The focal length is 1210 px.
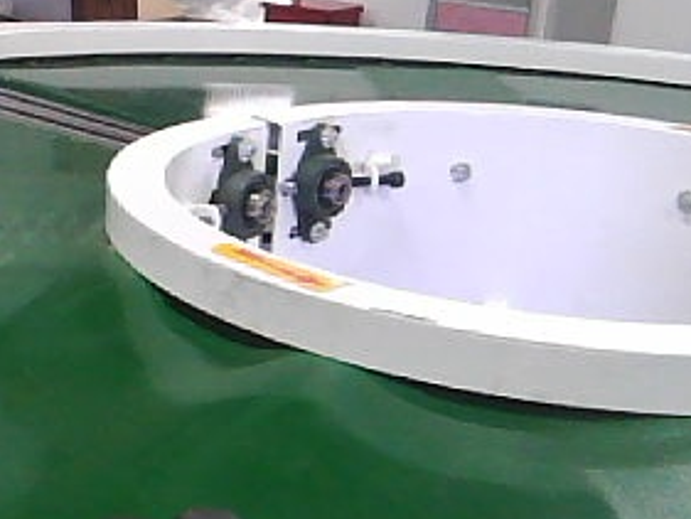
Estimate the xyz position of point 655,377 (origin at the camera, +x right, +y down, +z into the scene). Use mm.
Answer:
(143, 56, 599)

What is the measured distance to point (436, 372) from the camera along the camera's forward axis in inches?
23.94

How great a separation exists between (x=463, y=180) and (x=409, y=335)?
572 millimetres

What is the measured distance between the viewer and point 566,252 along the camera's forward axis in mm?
1169

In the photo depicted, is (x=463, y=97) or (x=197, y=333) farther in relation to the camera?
(x=463, y=97)

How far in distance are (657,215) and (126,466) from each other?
0.741 m

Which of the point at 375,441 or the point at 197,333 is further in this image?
the point at 197,333

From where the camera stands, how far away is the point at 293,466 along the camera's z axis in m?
0.523

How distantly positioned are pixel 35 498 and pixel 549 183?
2.539 ft

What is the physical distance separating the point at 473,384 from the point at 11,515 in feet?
0.801

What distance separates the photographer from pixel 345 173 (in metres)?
1.083

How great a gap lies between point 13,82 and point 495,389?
2.882ft

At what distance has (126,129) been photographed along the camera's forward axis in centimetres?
115.3

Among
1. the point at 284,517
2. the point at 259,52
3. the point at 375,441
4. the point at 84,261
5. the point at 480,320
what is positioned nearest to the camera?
the point at 284,517

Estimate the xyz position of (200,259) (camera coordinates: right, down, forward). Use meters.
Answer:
(-0.079, 0.000, 0.663)

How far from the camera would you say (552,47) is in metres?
1.701

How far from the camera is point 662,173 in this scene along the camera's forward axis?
44.58 inches

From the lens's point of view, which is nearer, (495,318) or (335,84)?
(495,318)

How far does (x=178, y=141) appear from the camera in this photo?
926 mm

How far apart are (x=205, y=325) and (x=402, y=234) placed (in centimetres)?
51.0

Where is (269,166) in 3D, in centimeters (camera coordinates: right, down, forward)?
(-6.5, -8.0, 104.2)

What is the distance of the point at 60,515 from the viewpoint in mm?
462

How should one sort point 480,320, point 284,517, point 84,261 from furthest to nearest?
point 84,261 → point 480,320 → point 284,517
